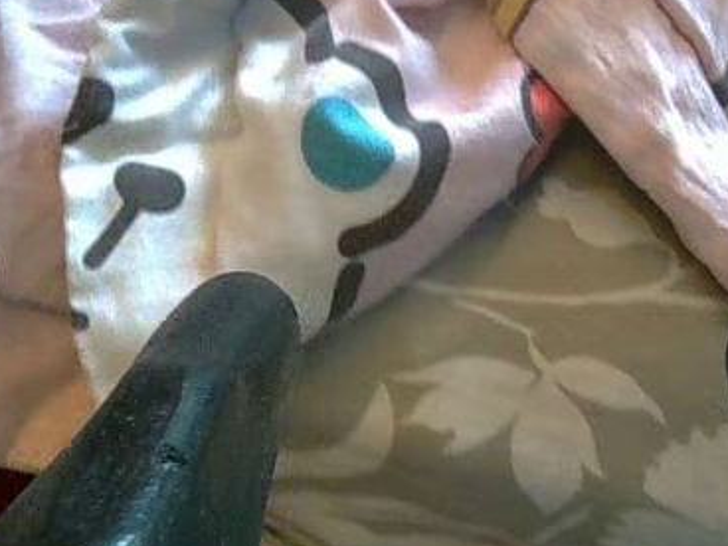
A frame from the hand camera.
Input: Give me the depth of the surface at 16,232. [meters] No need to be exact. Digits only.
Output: 0.25
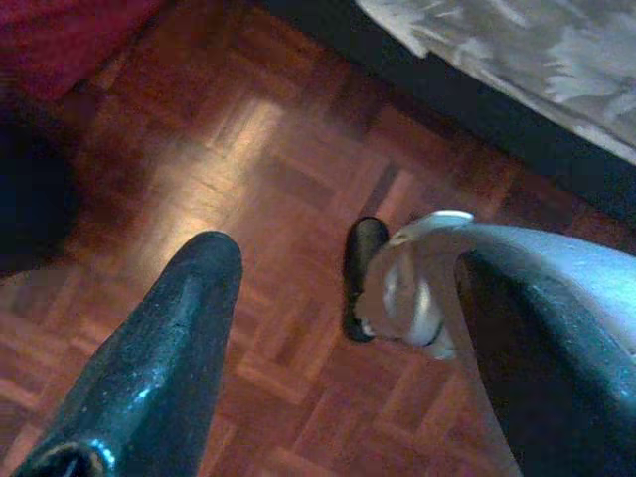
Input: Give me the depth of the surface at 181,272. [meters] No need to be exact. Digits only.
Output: 0.07
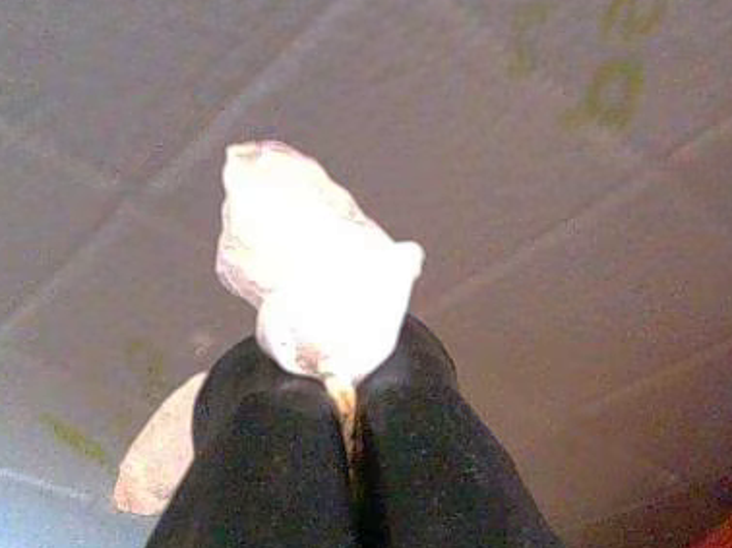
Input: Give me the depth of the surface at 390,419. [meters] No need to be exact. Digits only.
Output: 0.07
